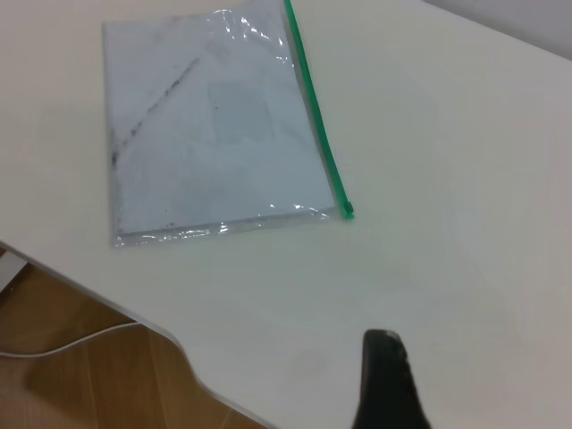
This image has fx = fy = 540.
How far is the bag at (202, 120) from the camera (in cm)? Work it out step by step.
Real size ≈ 21.9 cm
Edge pixels: (108, 133), (306, 106)
Size in pixels = √((306 − 108)² + (133 − 106)²) = 200 px
Distance from the camera = focal length × real size / size in pixels = 540 × 21.9 / 200 = 59.1 cm
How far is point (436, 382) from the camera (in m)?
0.47
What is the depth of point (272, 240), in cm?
52.9
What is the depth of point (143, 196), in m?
0.54
